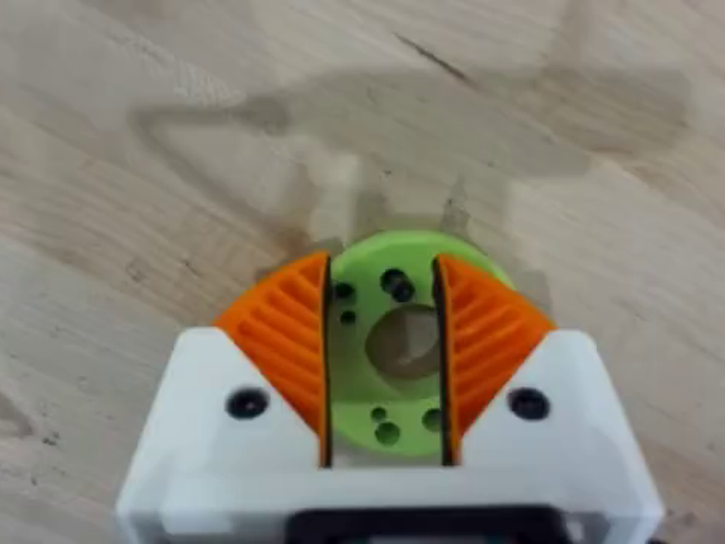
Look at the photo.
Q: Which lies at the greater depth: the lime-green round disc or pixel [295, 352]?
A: Of the lime-green round disc and pixel [295, 352], the more distant from the viewpoint is the lime-green round disc.
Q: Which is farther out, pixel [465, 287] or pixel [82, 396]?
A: Depth comparison of pixel [465, 287] and pixel [82, 396]: the farther is pixel [82, 396].
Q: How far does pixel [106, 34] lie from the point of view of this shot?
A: The camera sees pixel [106, 34] at a depth of 20.7cm.
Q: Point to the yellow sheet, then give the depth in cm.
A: I'd need a view that shows the yellow sheet, and this one doesn't.
